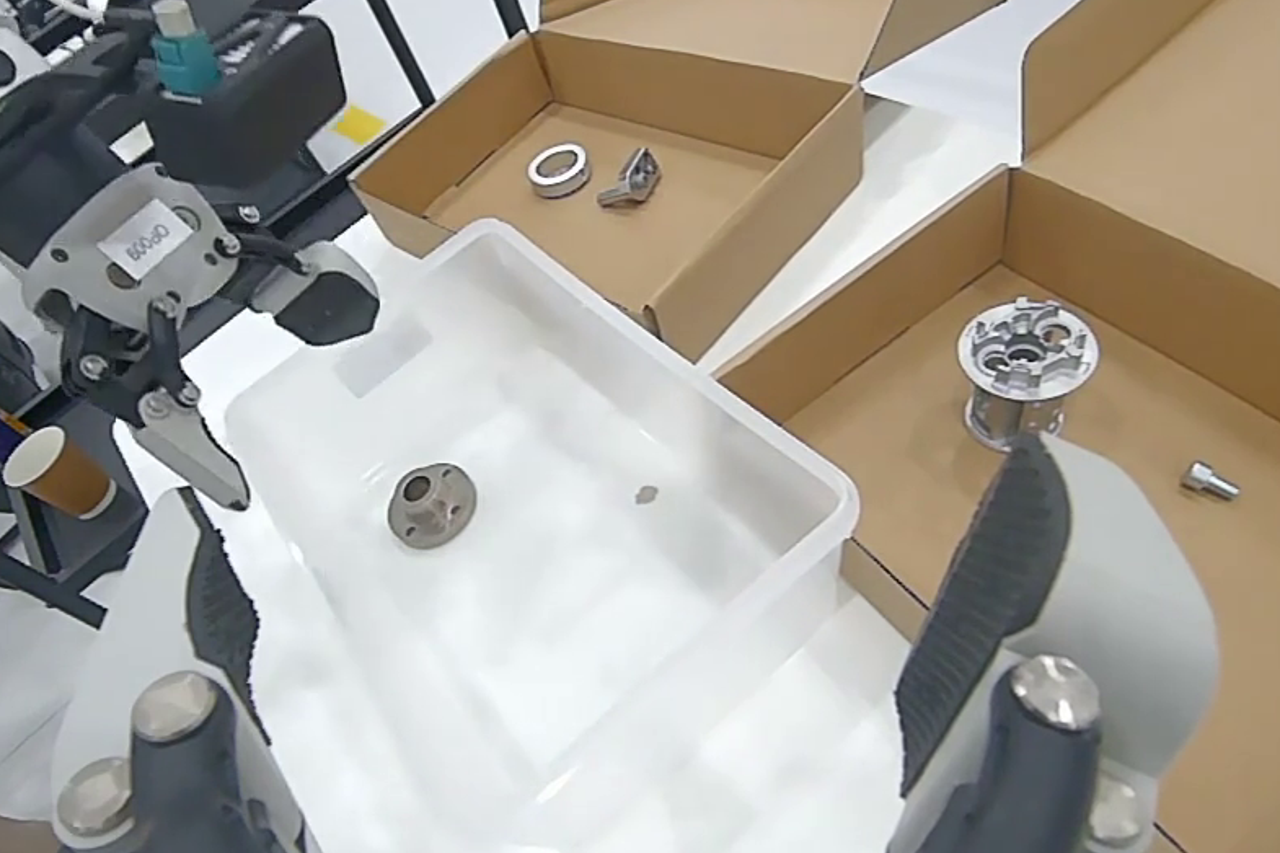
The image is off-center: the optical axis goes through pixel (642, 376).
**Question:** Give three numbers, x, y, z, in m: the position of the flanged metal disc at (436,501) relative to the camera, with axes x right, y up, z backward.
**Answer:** (-0.113, -0.057, -0.447)

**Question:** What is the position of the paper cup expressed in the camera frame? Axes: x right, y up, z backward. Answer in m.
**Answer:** (-0.643, -0.068, -0.838)

